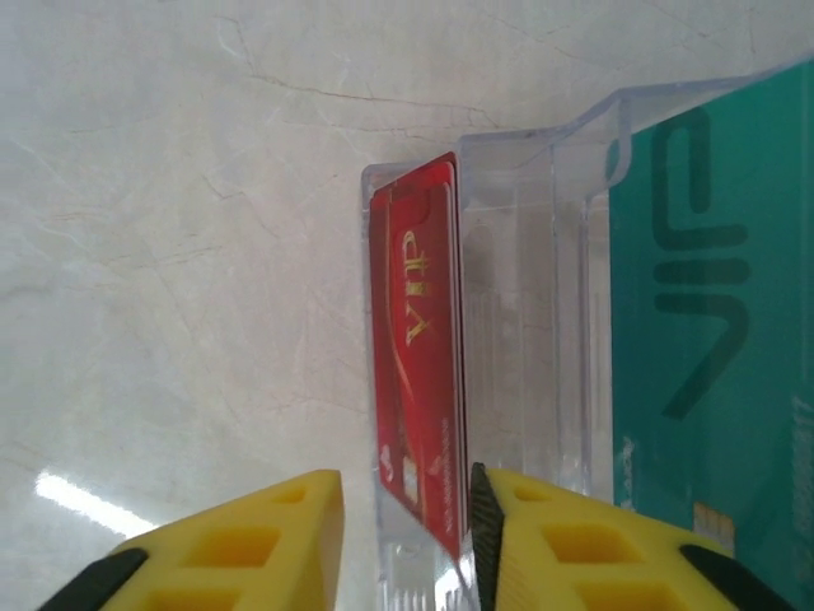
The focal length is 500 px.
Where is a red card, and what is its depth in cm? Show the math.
Position in the image: (417, 357)
Endpoints: (411, 171), (422, 523)
Apparent span = sqrt((422 - 411)**2 + (523 - 171)**2) = 352 px
True span ~ 9.0 cm
Distance from the camera = focal length * true span / apparent span = 500 * 9.0 / 352 = 12.8 cm
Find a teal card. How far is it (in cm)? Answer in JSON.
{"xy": [712, 344], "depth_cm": 8.5}
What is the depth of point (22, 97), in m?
0.166
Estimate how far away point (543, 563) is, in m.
0.059
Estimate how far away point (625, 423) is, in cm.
10.9
